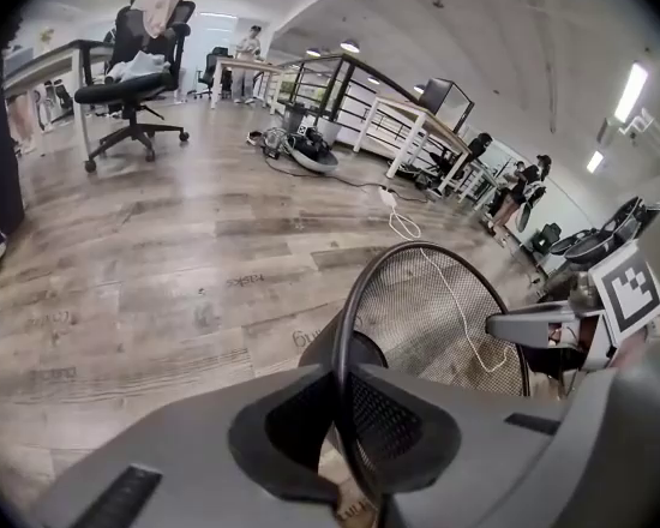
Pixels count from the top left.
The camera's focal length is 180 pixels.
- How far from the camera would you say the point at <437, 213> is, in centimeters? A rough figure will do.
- 161 cm
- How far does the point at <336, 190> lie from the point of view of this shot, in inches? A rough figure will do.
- 41 in
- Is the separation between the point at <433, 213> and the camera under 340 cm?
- yes
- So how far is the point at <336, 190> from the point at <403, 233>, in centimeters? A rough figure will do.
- 47 cm
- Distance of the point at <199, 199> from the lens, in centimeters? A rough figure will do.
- 62 cm
